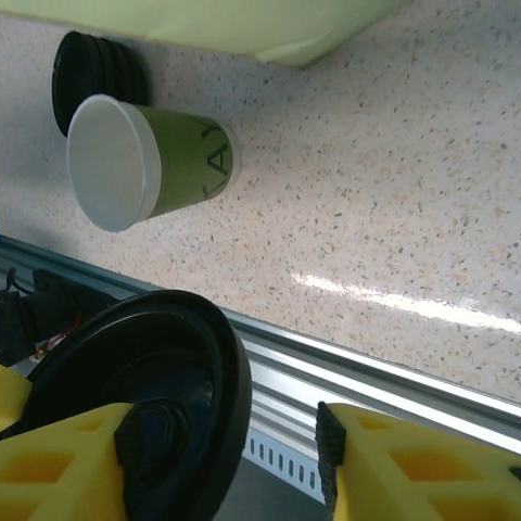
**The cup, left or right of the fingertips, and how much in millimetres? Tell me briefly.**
Looks like 48 millimetres left.

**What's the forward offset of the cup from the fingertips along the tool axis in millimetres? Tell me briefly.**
Approx. 184 millimetres.

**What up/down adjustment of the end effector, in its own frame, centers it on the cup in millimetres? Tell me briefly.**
You need 15 millimetres up.

